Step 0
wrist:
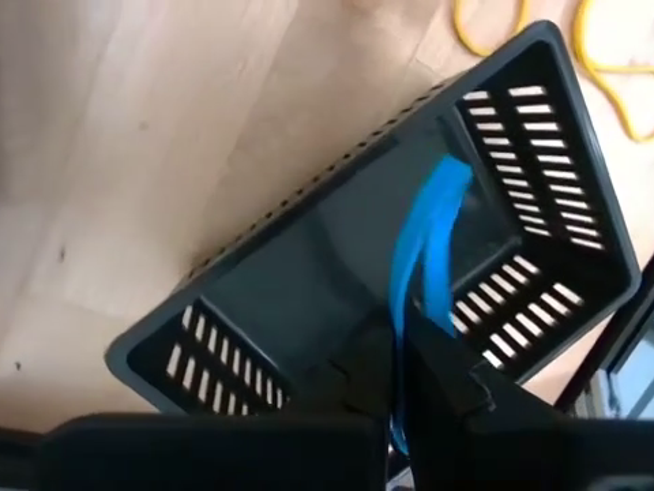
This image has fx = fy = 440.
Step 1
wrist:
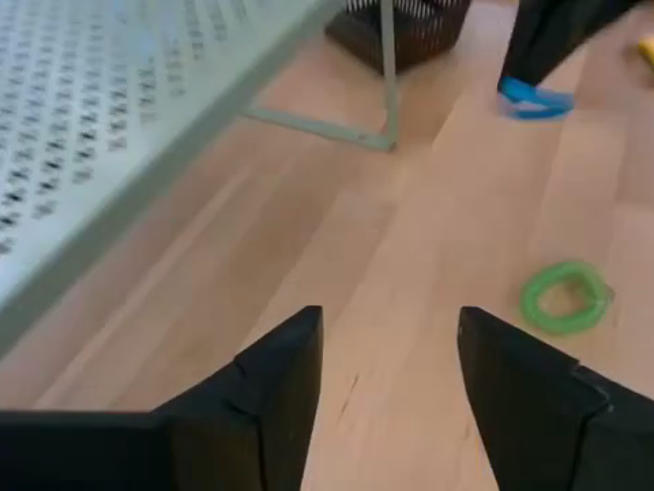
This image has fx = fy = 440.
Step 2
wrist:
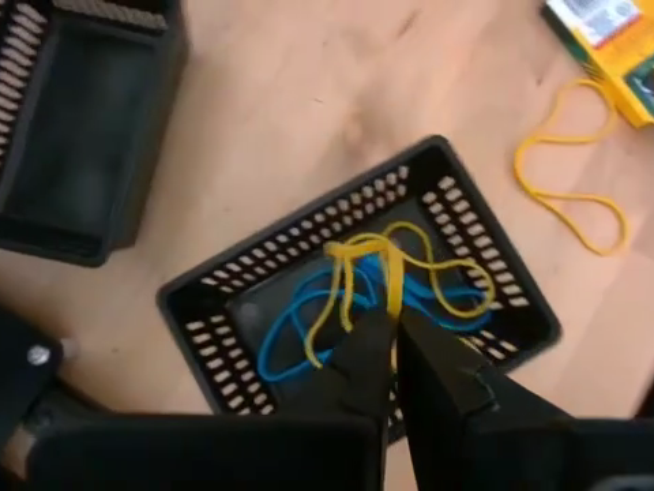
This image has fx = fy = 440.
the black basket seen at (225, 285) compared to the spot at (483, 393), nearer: The spot at (483, 393).
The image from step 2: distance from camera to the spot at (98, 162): 0.27 m.
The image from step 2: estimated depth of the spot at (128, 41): 0.27 m.
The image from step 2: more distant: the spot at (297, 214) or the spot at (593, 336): The spot at (593, 336).
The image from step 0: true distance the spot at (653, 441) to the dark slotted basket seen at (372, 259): 0.16 m.
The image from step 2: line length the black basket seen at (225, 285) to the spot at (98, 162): 0.12 m.
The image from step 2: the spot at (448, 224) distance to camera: 0.23 m.
